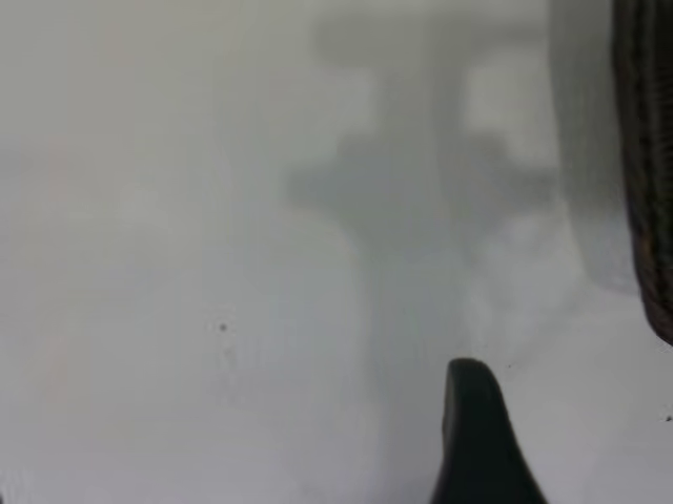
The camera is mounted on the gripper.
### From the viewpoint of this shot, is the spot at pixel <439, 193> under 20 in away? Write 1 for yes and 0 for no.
1

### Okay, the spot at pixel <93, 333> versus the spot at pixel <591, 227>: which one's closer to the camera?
the spot at pixel <591, 227>

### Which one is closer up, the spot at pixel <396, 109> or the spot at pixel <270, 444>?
the spot at pixel <396, 109>

